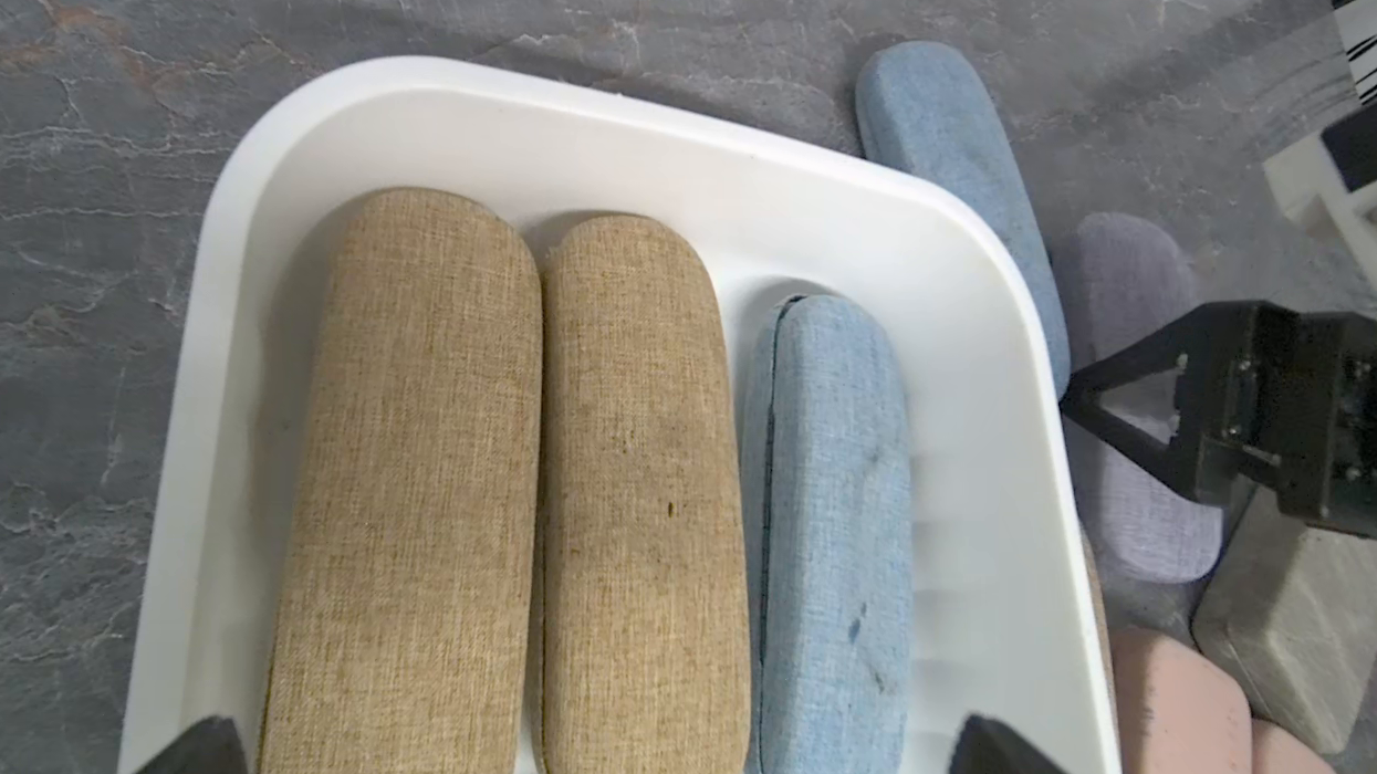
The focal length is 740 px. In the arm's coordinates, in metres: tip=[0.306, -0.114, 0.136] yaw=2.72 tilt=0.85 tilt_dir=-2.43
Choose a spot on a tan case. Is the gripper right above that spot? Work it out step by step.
Tan case: pixel (397, 529)
Spot straight below the gripper: (436, 659)
Gap right in the image: about -0.010 m
Gap up in the image: about 0.027 m
Image right, in the arm's axes = (cos(yaw), sin(yaw)) = (cos(2.72), sin(2.72)) = (-0.912, 0.409)
Image up, in the arm's axes = (-sin(yaw), cos(yaw)) = (-0.409, -0.912)
Move = gap right * image right + gap up * image up = -0.010 * (-0.912, 0.409) + 0.027 * (-0.409, -0.912) = (-0.002, -0.029) m
Goal = tip + move = (0.306, -0.114) + (-0.002, -0.029) = (0.304, -0.143) m
Distance to move = sqrt((-0.002)^2 + (-0.029)^2) = 0.029 m
Lined up (within 0.02 m)? 0.029 >= 0.02, so no
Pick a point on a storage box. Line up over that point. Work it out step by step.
Storage box: pixel (1009, 343)
Spot straight below the gripper: (436, 659)
Gap right in the image: about 0.179 m
Gap up in the image: about 0.083 m
Image right, in the arm's axes = (cos(yaw), sin(yaw)) = (cos(2.72), sin(2.72)) = (-0.912, 0.409)
Image up, in the arm's axes = (-sin(yaw), cos(yaw)) = (-0.409, -0.912)
Move = gap right * image right + gap up * image up = 0.179 * (-0.912, 0.409) + 0.083 * (-0.409, -0.912) = (-0.197, -0.002) m
Goal = tip + move = (0.306, -0.114) + (-0.197, -0.002) = (0.109, -0.116) m
Distance to move = sqrt((-0.197)^2 + (-0.002)^2) = 0.197 m
Lined up to begin with (within 0.02 m)? 0.197 >= 0.02, so no
